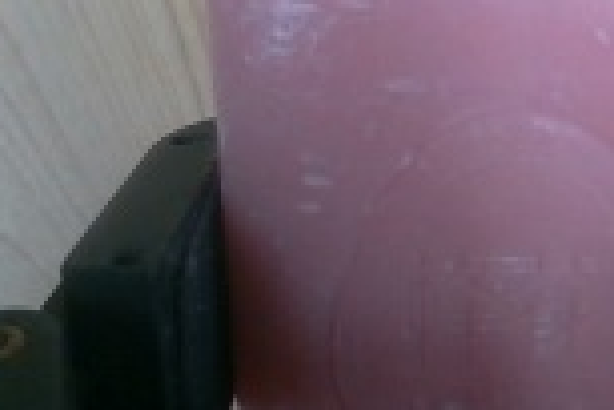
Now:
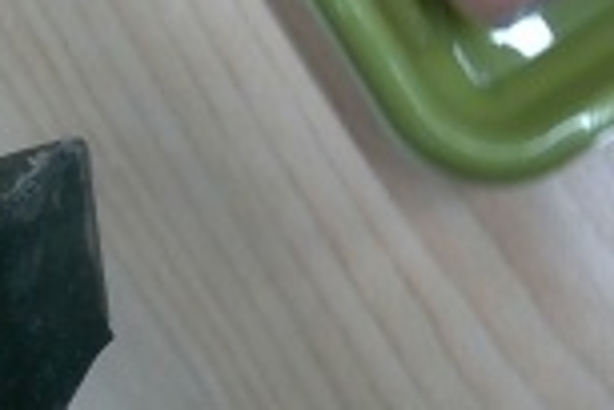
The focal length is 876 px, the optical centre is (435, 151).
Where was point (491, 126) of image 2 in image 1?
out of view
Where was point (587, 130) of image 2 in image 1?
out of view
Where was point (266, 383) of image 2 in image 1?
hidden
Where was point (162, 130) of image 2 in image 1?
out of view
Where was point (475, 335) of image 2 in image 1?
hidden
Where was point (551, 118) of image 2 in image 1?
out of view
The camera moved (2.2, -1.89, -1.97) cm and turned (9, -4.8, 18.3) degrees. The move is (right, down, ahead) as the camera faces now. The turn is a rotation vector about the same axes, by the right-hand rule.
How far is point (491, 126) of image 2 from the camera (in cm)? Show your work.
Same point in image 1: out of view, so can't triangulate
Depth by eye: about 14.7 cm
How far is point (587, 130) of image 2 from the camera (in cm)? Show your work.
Same point in image 1: out of view, so can't triangulate
Depth by eye: about 14.4 cm
